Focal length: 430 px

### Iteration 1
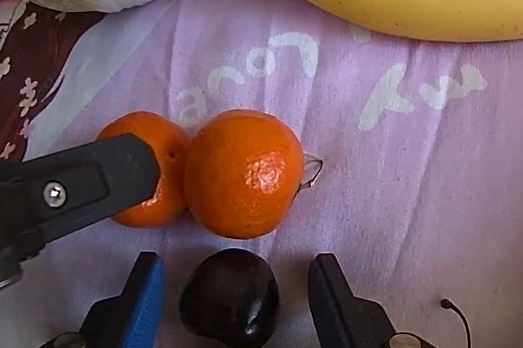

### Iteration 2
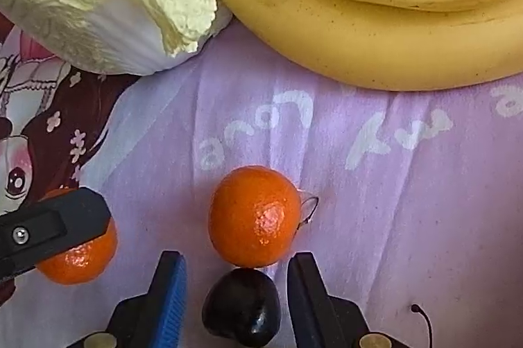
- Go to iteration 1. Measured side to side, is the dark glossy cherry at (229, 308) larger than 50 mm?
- no
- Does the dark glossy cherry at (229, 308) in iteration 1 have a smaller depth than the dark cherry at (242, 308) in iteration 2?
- yes
